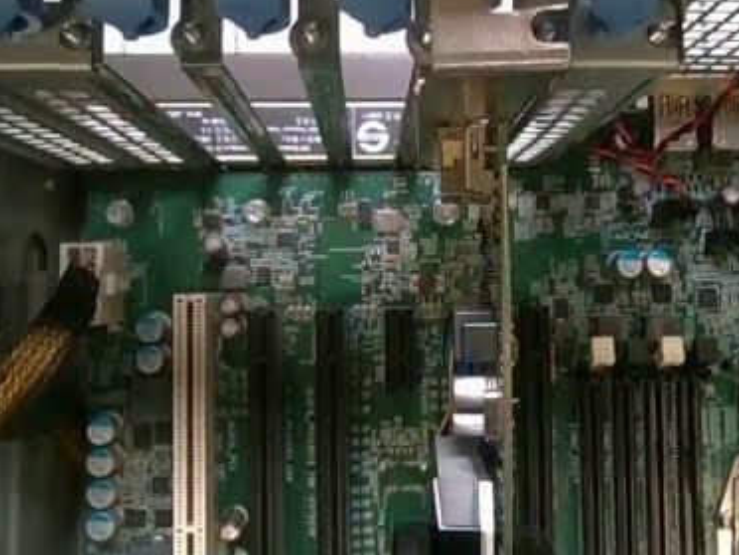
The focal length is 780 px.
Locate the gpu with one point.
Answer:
(465, 488)

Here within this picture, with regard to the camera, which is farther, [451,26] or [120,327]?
[120,327]

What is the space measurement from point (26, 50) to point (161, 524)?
0.504 feet

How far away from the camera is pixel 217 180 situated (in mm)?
245

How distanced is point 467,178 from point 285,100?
0.043 meters

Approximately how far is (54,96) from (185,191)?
0.305 ft

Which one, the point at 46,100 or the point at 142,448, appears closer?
the point at 46,100

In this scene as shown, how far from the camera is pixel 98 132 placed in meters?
0.187

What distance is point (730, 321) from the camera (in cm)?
24.3

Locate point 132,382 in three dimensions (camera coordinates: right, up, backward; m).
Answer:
(-0.071, -0.032, -0.240)

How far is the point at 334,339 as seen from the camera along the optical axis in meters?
0.241

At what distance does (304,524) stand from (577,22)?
17.0 centimetres

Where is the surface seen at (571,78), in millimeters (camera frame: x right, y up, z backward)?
(37, 36, -140)

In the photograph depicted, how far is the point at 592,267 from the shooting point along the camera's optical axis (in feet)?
0.798

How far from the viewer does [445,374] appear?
0.797ft

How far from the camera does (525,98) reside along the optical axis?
0.154 meters

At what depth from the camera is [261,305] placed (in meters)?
0.243

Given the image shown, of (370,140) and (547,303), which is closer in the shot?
(370,140)
